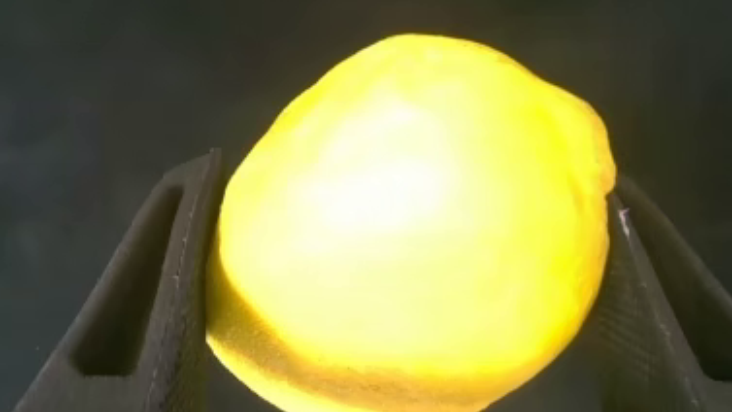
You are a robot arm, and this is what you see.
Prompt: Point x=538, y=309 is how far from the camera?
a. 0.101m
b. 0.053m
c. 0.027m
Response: a

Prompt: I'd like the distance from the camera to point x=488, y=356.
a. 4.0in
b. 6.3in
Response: a

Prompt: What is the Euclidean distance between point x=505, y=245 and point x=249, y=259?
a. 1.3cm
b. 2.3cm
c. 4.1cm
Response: c

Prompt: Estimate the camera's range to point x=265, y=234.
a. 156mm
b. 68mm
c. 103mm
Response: c

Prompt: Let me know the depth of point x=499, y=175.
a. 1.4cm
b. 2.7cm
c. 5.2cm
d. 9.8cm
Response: d

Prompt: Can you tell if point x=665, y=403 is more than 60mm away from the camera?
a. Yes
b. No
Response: a

